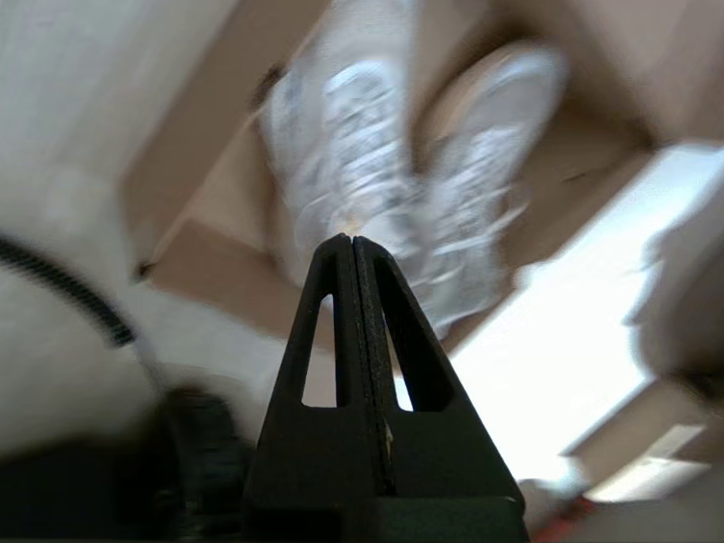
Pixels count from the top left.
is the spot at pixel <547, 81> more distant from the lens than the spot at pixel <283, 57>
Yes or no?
Yes.

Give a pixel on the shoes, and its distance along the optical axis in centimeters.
<354, 142>, 40 cm

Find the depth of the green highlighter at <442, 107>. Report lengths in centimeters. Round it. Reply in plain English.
I can't tell, because I don't see any green highlighter.

